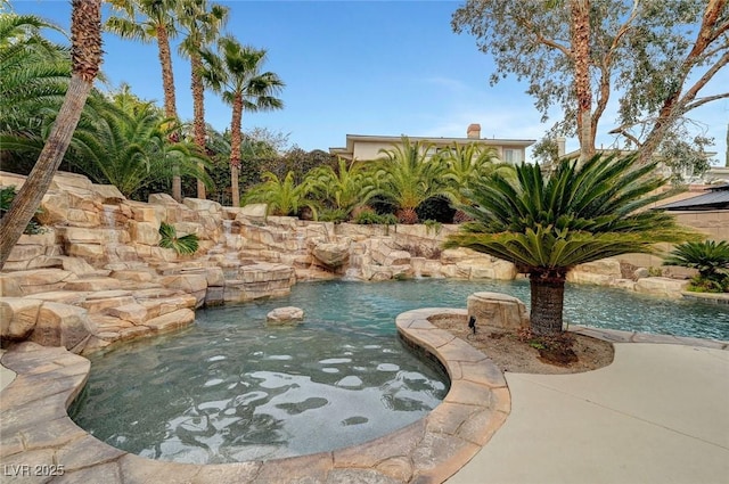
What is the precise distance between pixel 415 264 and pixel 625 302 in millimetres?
5867

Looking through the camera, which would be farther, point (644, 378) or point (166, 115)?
point (166, 115)

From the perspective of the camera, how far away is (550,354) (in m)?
3.22

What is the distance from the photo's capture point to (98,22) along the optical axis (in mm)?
4348

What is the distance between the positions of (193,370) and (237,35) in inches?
511

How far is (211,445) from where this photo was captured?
222 centimetres

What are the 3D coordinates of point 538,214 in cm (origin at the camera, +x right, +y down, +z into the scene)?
(179, -28, 323)

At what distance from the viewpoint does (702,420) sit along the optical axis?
2.12 metres

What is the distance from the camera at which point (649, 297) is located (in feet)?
24.8

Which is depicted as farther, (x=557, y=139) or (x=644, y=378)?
(x=557, y=139)

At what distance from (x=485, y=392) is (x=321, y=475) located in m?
1.47

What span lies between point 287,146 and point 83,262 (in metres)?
18.4

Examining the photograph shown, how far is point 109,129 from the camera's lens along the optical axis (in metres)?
8.05

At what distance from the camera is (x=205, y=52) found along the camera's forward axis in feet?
37.3

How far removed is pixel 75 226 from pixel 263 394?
263 inches

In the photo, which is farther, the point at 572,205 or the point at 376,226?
the point at 376,226

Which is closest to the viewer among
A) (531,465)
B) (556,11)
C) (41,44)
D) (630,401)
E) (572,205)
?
(531,465)

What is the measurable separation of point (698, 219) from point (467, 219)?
23.6 ft

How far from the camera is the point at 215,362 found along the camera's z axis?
3.73 m

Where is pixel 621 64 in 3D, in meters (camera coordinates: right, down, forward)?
(7.84, -5.42, 9.57)

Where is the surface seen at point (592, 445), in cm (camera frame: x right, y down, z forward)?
(136, 122, 187)

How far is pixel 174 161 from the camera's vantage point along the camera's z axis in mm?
9312

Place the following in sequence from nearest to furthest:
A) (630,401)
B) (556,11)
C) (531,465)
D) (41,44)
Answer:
(531,465)
(630,401)
(41,44)
(556,11)
